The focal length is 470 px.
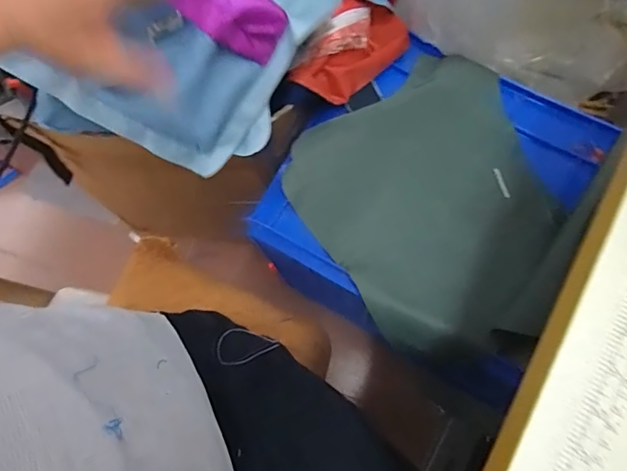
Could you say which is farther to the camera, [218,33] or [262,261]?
[262,261]

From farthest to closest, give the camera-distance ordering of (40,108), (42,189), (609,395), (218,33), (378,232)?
(42,189) → (378,232) → (40,108) → (218,33) → (609,395)

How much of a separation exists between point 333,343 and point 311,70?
0.642 meters

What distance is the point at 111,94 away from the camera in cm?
47.4

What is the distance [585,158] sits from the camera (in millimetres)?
602

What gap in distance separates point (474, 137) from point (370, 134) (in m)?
0.137

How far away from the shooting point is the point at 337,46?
564 mm

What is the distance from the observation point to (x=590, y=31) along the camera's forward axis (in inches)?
30.54

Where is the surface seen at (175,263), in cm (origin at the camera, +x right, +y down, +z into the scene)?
(-18.6, 3.8, 62.8)

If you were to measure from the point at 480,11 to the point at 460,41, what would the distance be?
44mm

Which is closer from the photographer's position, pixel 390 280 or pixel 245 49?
pixel 245 49

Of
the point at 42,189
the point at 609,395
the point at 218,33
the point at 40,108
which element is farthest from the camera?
the point at 42,189

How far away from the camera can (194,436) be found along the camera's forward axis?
0.346 m

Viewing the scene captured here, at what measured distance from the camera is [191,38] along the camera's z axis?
440 mm

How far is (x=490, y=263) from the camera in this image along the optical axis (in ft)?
1.898

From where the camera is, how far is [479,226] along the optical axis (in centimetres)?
59.5

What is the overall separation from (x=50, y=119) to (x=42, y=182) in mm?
743

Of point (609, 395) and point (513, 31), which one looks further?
point (513, 31)

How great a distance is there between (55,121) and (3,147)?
84.0 cm

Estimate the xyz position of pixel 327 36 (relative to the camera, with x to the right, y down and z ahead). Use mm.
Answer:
(17, -240, 561)

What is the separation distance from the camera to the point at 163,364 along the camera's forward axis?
37.7 cm

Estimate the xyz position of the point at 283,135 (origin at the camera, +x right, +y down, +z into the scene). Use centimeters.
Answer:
(-4.1, -13.8, 64.6)

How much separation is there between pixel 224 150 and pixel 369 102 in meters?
0.220
